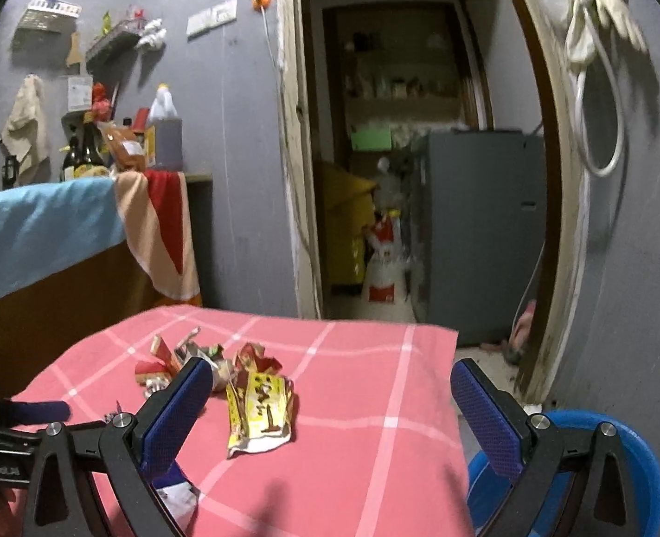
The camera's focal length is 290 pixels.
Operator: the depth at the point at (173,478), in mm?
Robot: 125 millimeters
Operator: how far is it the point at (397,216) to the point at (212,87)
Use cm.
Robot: 120.7 centimeters
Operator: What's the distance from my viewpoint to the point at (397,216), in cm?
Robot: 157.2 centimeters
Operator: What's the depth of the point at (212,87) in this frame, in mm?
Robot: 605 millimeters
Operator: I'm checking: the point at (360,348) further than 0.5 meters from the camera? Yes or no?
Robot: no
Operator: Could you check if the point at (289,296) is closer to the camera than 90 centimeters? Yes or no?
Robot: yes
